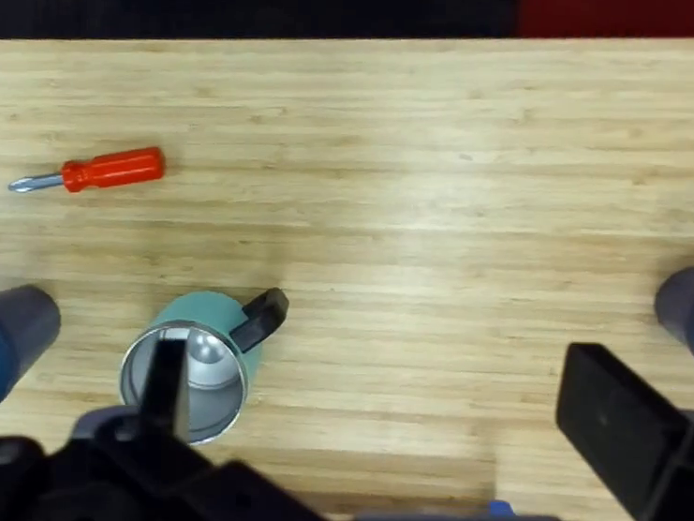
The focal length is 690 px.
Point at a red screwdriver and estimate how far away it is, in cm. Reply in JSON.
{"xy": [124, 168], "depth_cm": 54.1}
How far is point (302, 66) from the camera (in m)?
0.529
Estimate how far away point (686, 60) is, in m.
0.493
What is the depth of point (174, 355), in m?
0.143
